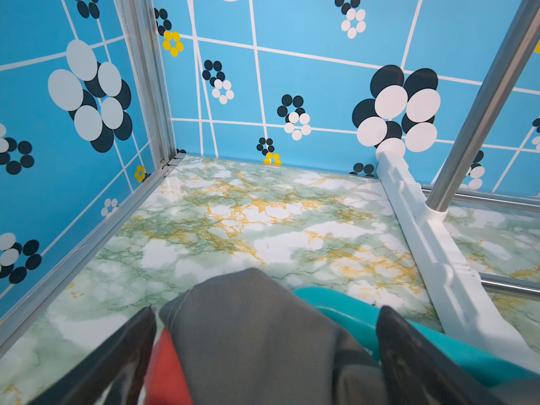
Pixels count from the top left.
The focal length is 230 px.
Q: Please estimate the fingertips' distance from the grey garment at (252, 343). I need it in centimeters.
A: Looks like 1.0 cm.
